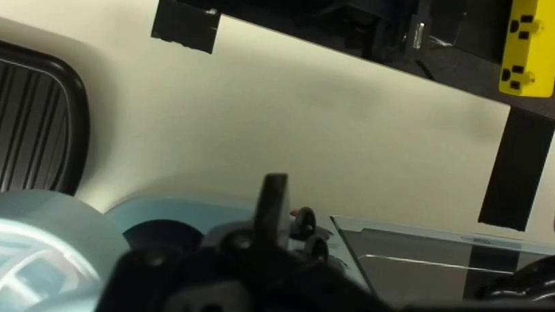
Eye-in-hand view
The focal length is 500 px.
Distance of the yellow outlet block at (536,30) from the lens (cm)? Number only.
36
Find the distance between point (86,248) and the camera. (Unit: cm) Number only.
26
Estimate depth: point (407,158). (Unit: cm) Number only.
44
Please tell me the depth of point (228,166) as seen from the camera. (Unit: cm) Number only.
44
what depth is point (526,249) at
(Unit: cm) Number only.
44
